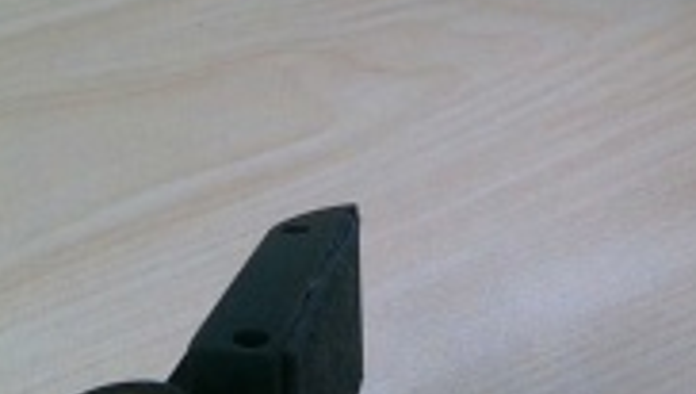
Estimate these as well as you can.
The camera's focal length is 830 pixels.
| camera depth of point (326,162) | 18.6 centimetres |
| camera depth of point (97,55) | 21.4 centimetres |
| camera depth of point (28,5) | 22.7 centimetres |
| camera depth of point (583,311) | 15.5 centimetres |
